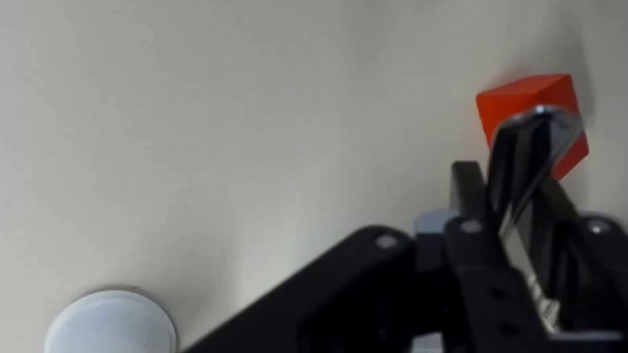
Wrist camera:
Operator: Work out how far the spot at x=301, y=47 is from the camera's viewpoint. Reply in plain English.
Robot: Measured from the camera, the spot at x=301, y=47 is 25.5 cm away.
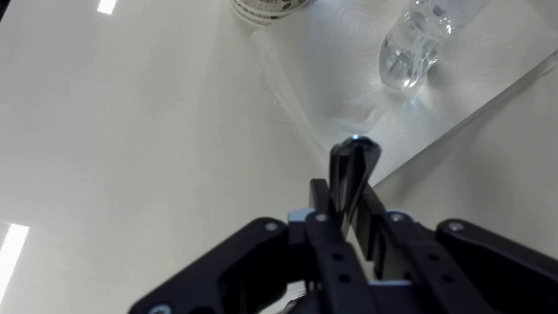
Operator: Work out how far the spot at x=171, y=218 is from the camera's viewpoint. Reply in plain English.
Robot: Measured from the camera, the spot at x=171, y=218 is 29.0 cm away.
